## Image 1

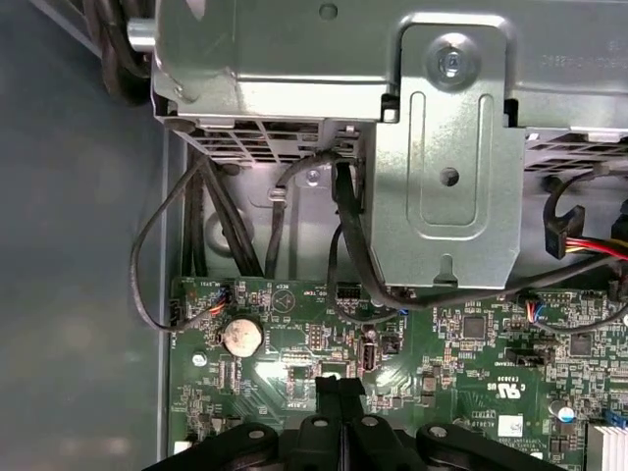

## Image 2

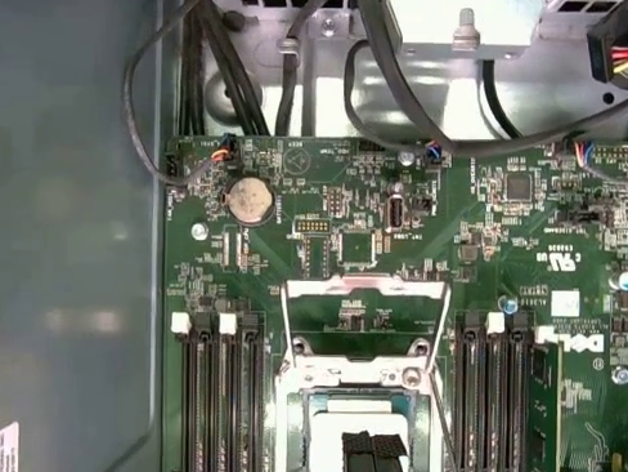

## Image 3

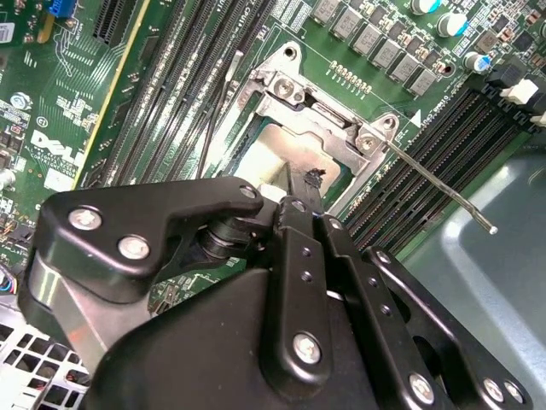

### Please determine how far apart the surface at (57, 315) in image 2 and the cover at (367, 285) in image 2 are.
The distance from the surface at (57, 315) in image 2 to the cover at (367, 285) in image 2 is 5.0 inches.

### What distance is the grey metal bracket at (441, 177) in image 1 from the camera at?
In camera coordinates, the grey metal bracket at (441, 177) in image 1 has a depth of 4.9 inches.

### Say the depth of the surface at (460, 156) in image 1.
In camera coordinates, the surface at (460, 156) in image 1 has a depth of 4.9 inches.

